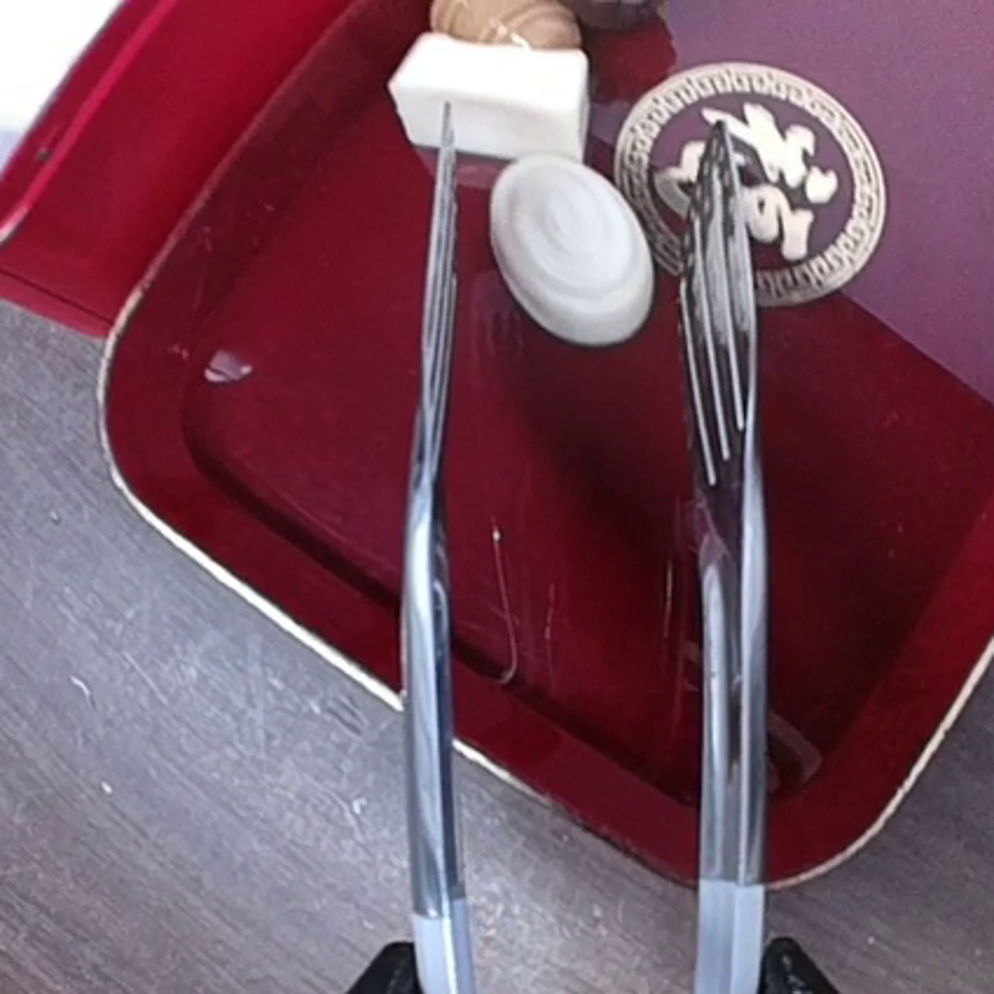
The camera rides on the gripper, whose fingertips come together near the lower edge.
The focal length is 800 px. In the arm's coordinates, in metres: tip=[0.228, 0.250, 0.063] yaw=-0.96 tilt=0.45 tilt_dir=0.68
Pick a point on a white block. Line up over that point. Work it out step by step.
White block: pixel (489, 99)
Where the gripper would land: (599, 847)
Offset right in the picture ≈ -0.015 m
Offset up in the picture ≈ 0.137 m
Picture right, in the arm's axes = (cos(yaw), sin(yaw)) = (cos(-0.96), sin(-0.96)) = (0.574, -0.819)
Picture up, in the arm's axes = (-sin(yaw), cos(yaw)) = (0.819, 0.574)
Move = offset right · picture right + offset up · picture up = -0.015 · (0.574, -0.819) + 0.137 · (0.819, 0.574) = (0.104, 0.091) m
New position = tip + move = (0.228, 0.250) + (0.104, 0.091) = (0.332, 0.341) m
Distance to move = √(0.104² + 0.091²) = 0.138 m
Lined up already (within 0.02 m)? 0.138 ≥ 0.02, so no
